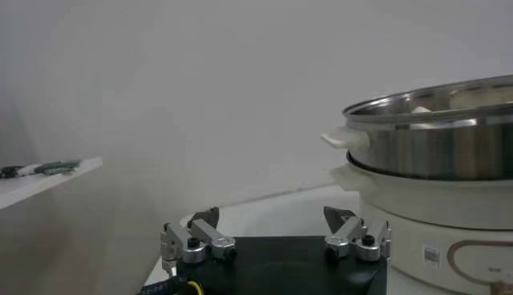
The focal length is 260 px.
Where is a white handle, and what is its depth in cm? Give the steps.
Position in the image: (348, 139)
Edge pixels: (321, 137), (368, 137)
Size in the image = 368 - 321 = 47 px
Actual size: about 6.7 cm
Depth = focal length * actual size / size in the image = 260 * 6.7 / 47 = 37.1 cm
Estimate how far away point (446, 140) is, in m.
0.26
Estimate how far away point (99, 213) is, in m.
0.73
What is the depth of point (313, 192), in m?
0.69
